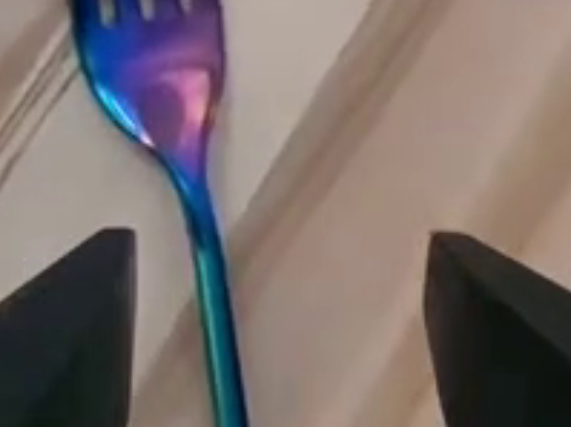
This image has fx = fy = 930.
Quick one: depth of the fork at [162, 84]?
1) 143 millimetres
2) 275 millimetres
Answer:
1
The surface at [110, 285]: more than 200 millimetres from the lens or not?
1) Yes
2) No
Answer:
2
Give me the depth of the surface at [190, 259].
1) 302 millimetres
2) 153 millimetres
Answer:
2
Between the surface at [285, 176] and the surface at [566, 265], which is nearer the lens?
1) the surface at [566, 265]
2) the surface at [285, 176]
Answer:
2
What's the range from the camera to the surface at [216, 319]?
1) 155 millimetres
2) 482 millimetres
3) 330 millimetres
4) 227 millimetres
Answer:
1
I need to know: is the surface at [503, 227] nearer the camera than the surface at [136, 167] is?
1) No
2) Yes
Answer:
1
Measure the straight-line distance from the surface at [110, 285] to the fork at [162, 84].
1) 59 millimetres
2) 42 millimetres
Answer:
1
